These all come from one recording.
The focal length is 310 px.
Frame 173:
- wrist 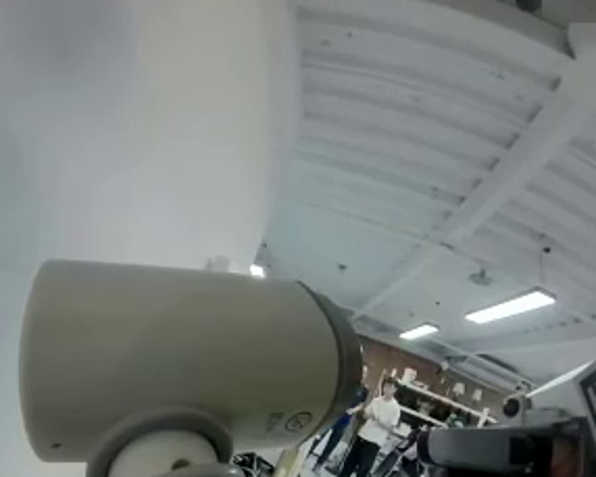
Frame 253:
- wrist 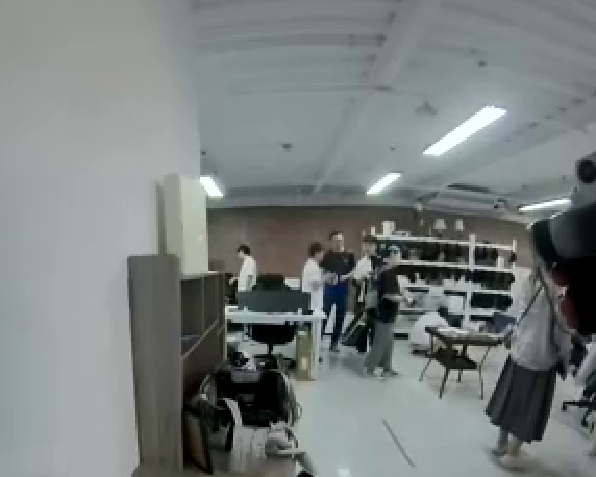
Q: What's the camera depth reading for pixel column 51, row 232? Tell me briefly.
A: Approximately 0.43 m.
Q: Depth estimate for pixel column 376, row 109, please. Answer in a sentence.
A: It's 3.55 m away.
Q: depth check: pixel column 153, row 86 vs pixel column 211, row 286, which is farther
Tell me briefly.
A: Probably pixel column 211, row 286.
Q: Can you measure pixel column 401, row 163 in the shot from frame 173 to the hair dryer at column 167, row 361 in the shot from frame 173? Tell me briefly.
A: 2.59 m or so.
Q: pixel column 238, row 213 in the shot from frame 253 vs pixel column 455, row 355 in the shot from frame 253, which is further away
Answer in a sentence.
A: The more distant is pixel column 238, row 213 in the shot from frame 253.
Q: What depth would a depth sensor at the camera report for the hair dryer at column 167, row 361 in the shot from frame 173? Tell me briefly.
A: 0.09 m.
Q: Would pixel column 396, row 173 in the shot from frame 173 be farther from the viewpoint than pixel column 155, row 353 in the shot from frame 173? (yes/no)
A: Yes.
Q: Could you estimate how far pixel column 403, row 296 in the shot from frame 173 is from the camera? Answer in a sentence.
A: It's about 4.92 m away.
